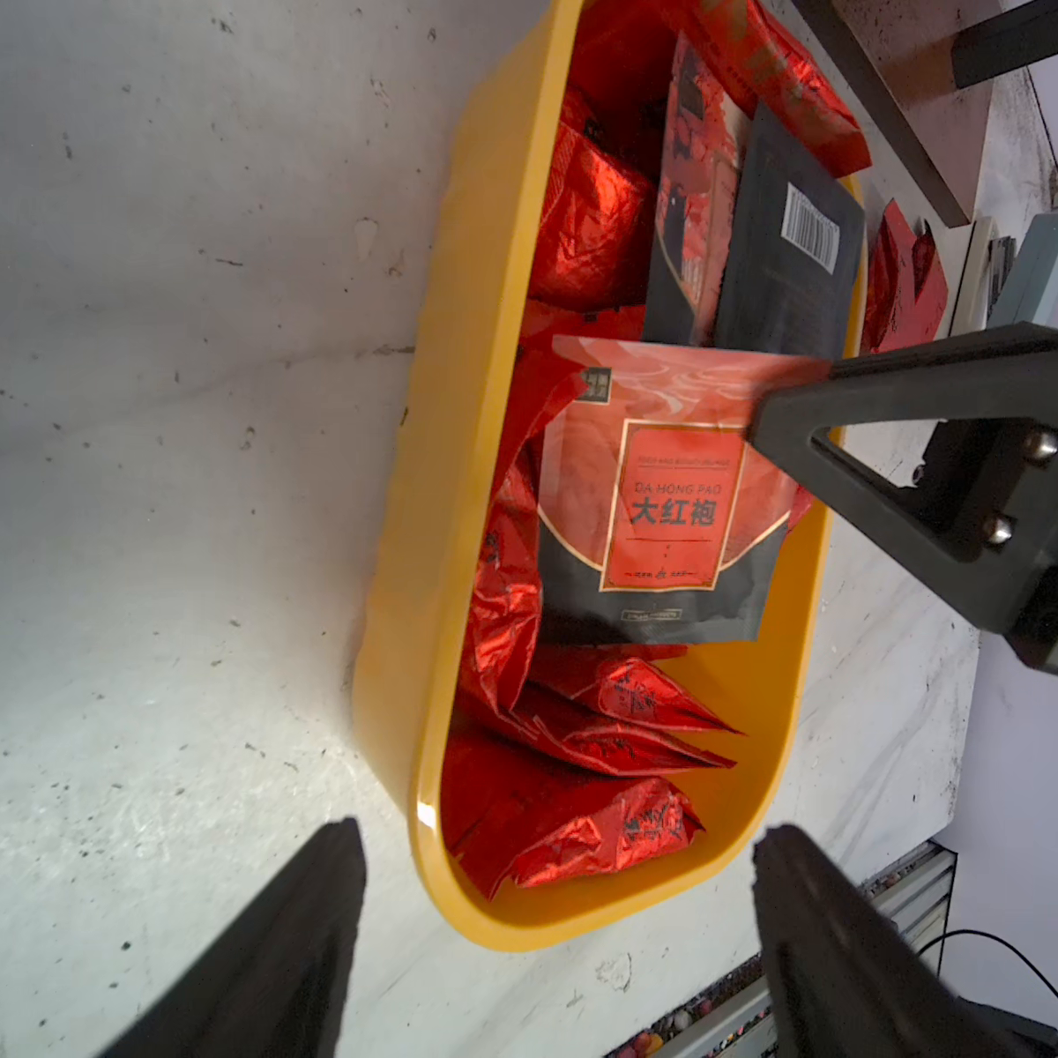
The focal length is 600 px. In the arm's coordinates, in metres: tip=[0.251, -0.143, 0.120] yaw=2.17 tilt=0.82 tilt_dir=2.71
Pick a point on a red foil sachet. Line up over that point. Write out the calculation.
Red foil sachet: pixel (538, 821)
Going straight down, the gripper lands at: (426, 758)
Error right in the picture ≈ 0.032 m
Error up in the picture ≈ -0.027 m
Picture right, in the arm's axes = (cos(yaw), sin(yaw)) = (cos(2.17), sin(2.17)) = (-0.564, 0.826)
Picture up, in the arm's axes = (-sin(yaw), cos(yaw)) = (-0.826, -0.564)
Move = error right × picture right + error up × picture up = 0.032 × (-0.564, 0.826) + (-0.027) × (-0.826, -0.564) = (0.004, 0.042) m
Target = tip + move = (0.251, -0.143) + (0.004, 0.042) = (0.255, -0.101) m
Length of the move = √(0.004² + 0.042²) = 0.042 m
Already lined up (within 0.02 m)? 0.042 ≥ 0.02, so no
